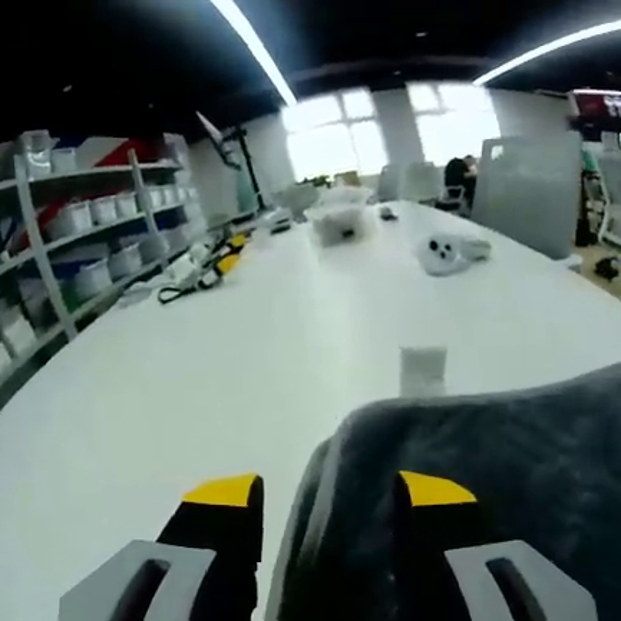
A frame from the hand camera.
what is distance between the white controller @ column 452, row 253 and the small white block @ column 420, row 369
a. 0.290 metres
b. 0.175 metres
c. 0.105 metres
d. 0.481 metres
a
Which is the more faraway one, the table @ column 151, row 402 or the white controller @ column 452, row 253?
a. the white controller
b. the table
a
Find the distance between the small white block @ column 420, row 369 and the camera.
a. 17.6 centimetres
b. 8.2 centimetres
a
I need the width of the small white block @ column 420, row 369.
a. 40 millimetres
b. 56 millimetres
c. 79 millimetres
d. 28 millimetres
d
